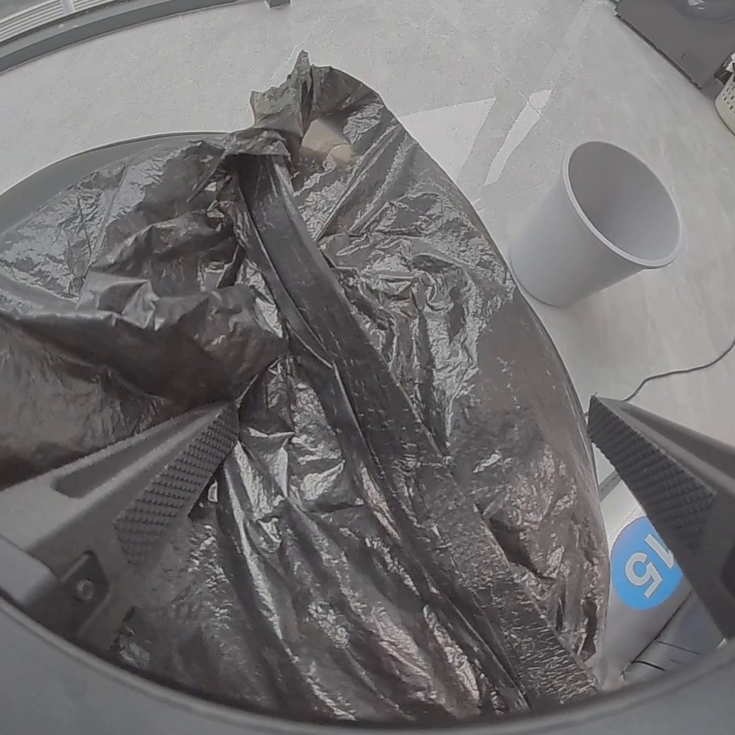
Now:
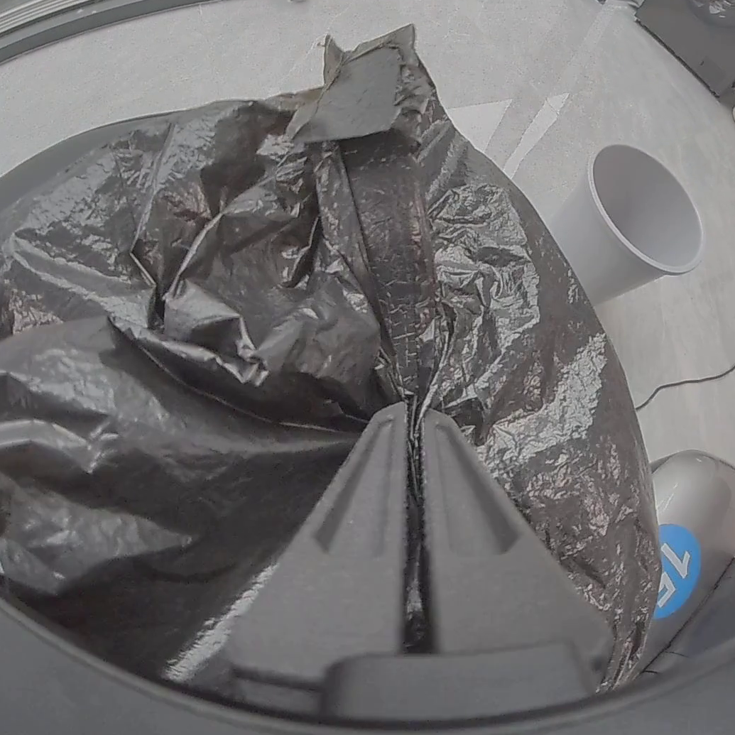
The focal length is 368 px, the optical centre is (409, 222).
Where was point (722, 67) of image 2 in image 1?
[703, 59]
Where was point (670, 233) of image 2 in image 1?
[648, 227]
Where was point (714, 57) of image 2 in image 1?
[695, 48]
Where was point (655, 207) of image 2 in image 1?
[634, 202]
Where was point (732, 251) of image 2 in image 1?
[717, 241]
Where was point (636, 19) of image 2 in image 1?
[616, 13]
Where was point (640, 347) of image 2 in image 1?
[626, 340]
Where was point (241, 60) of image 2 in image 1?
[221, 69]
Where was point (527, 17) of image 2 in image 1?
[506, 16]
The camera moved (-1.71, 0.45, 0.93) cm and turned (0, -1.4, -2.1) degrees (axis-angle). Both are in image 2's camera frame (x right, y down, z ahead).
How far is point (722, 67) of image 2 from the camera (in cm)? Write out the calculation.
In image 1: (703, 59)
Lens distortion: too large to triangulate
Estimated depth ≈ 126.6 cm
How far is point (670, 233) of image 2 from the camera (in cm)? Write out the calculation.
In image 1: (648, 227)
Lens distortion: too large to triangulate
Estimated depth ≈ 53.6 cm
